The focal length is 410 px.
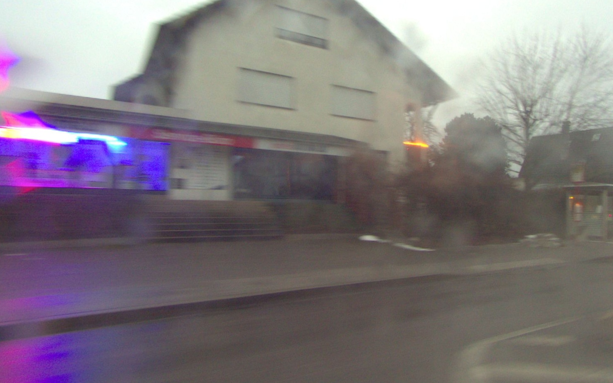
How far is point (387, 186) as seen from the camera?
47.9 ft

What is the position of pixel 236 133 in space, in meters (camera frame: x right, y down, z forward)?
(-2.54, -2.00, 14.83)

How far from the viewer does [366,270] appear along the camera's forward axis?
886 centimetres

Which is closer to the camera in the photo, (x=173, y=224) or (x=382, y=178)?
(x=173, y=224)

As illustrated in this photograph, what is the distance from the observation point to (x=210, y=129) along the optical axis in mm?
14316

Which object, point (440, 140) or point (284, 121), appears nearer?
point (284, 121)

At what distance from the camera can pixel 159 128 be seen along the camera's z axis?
537 inches

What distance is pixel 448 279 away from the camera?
8796 millimetres

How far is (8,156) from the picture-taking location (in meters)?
13.2

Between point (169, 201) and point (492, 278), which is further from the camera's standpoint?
point (169, 201)

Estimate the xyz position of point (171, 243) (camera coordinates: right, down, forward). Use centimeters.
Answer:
(-391, 146, 1197)

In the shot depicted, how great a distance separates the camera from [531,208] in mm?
20357

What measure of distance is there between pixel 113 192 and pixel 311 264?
7.36 metres

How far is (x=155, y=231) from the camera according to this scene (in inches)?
495

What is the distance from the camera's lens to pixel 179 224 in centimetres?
1317

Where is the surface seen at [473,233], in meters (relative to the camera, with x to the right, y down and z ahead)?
(6.91, 1.66, 16.47)

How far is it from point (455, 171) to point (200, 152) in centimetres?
982

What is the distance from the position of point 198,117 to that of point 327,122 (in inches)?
225

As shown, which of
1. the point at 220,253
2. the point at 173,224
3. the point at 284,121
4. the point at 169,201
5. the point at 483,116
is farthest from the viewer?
the point at 483,116

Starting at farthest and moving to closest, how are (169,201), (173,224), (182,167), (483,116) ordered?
(483,116)
(182,167)
(169,201)
(173,224)

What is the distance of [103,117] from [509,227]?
17.1m

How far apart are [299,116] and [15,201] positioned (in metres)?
10.3

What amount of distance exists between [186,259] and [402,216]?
7.75 m
